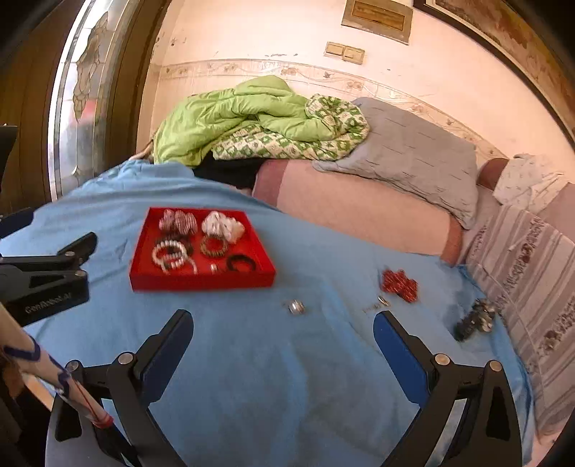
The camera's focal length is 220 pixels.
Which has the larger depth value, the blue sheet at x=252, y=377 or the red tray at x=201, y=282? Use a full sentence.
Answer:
Seen from the camera, of the blue sheet at x=252, y=377 and the red tray at x=201, y=282 the further one is the red tray.
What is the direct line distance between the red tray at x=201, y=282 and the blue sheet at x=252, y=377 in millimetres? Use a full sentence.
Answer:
The direct distance between the red tray at x=201, y=282 and the blue sheet at x=252, y=377 works out to 159 mm.
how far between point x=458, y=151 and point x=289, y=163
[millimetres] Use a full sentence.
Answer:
distance from point x=458, y=151 to point x=289, y=163 is roughly 700 mm
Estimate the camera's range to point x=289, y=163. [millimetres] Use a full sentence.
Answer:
The distance between the lens and point x=289, y=163 is 704 mm.
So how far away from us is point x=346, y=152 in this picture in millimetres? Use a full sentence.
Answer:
The z-distance from the camera to point x=346, y=152 is 657 mm.
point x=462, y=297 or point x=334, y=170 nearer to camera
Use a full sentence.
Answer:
In the depth comparison of point x=462, y=297 and point x=334, y=170, the closer one is point x=462, y=297.
